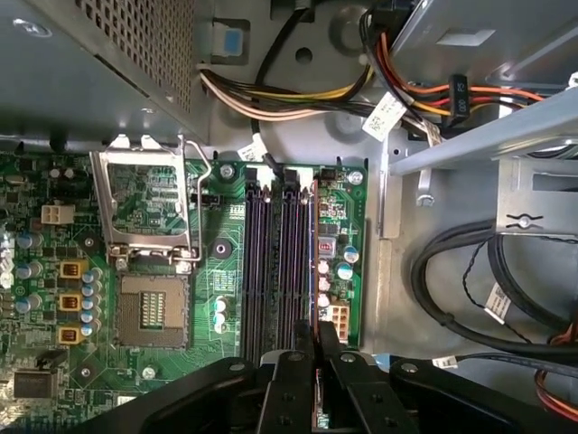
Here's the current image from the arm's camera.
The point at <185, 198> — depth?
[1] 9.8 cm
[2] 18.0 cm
[2]
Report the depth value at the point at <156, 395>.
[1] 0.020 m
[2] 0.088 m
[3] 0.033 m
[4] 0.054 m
[2]
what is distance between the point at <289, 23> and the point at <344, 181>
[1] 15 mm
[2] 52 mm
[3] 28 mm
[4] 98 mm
[4]
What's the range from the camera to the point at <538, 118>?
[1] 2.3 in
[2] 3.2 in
[2]
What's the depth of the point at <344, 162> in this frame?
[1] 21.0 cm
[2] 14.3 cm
[1]
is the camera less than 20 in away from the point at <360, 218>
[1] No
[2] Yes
[2]
